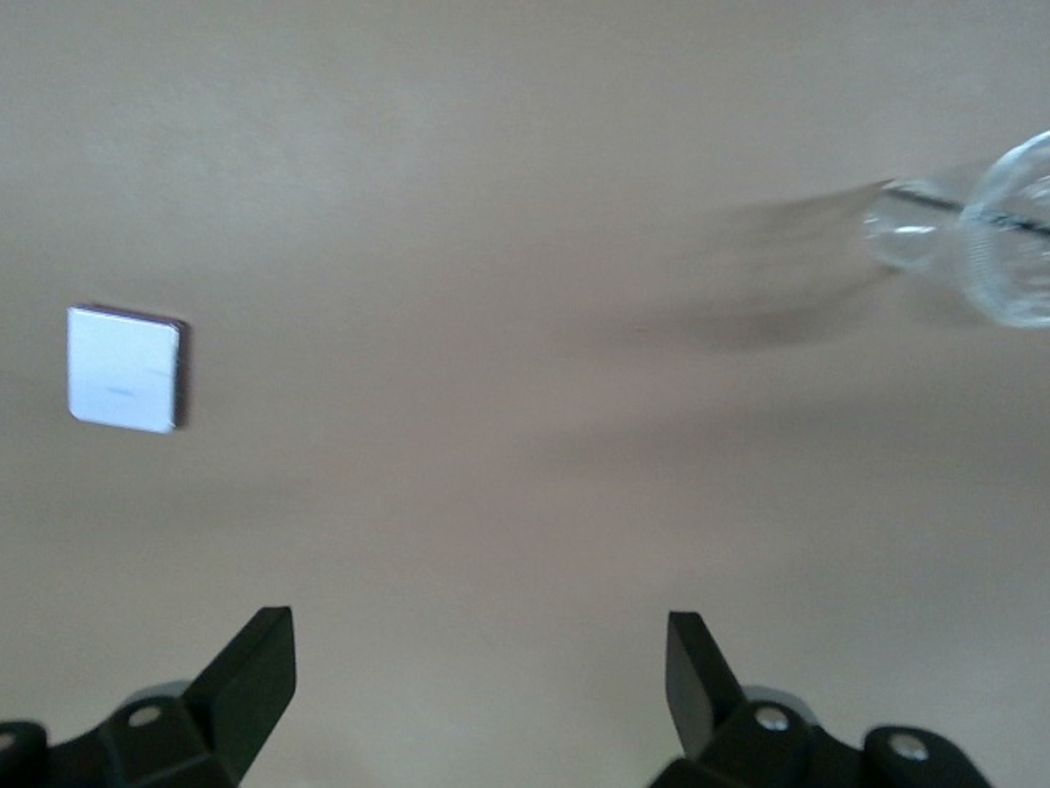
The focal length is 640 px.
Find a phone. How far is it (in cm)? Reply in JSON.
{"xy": [125, 370], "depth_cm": 46.3}
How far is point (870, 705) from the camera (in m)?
0.568
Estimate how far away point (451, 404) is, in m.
0.486
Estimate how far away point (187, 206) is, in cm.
44.4
